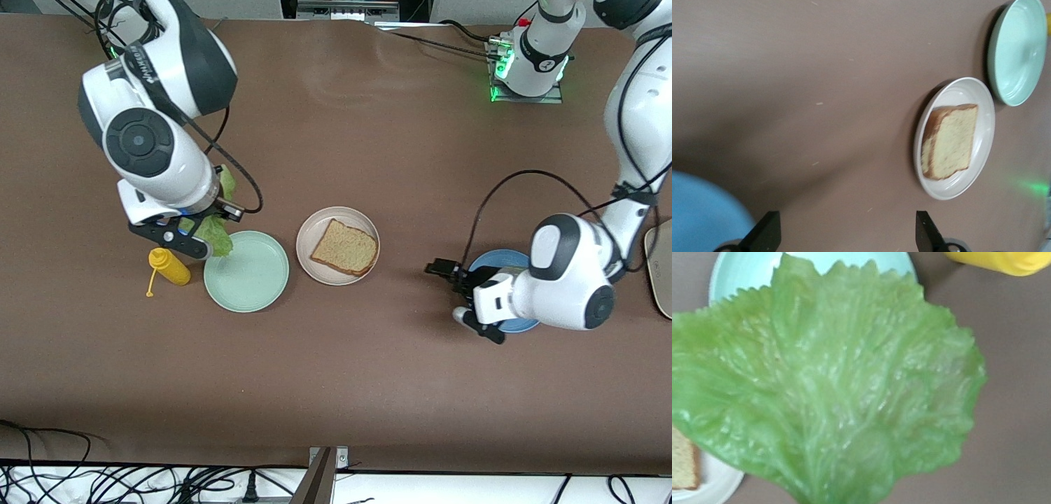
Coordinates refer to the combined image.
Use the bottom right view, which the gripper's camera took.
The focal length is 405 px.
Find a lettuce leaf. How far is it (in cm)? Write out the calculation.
Pixel: (817, 389)
Endpoints: (707, 451), (937, 306)
Apparent size = sqrt((937 - 707)^2 + (451 - 306)^2) = 272 px
True size: about 8.7 cm
Distance from the camera = focal length * true size / apparent size = 405 * 8.7 / 272 = 13.0 cm
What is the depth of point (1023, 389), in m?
0.469
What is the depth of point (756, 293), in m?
0.133
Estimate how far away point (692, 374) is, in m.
0.121
